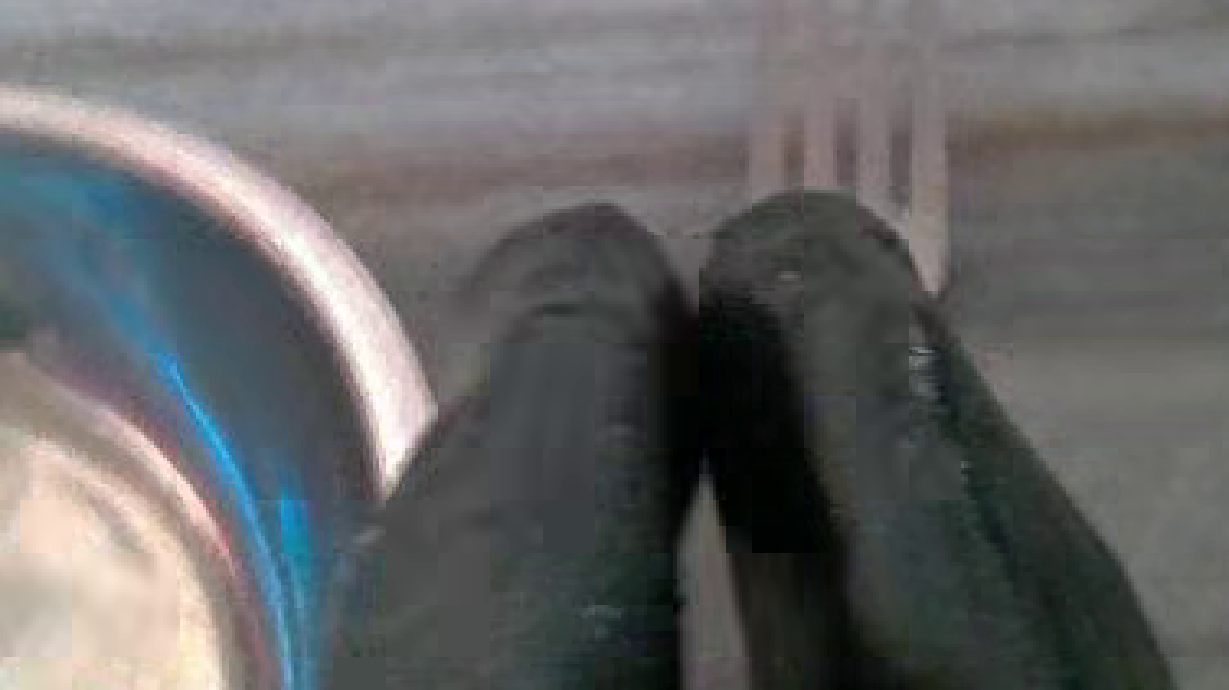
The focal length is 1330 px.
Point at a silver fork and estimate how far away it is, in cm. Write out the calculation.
Location: (851, 40)
Edges: (759, 68), (939, 68)
Apparent span = 939 - 759 = 180 px
Actual span: about 2.4 cm
Distance = focal length * actual span / apparent span = 1330 * 2.4 / 180 = 17.7 cm
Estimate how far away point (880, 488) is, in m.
0.07
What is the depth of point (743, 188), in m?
0.16
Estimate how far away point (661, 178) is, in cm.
16.2
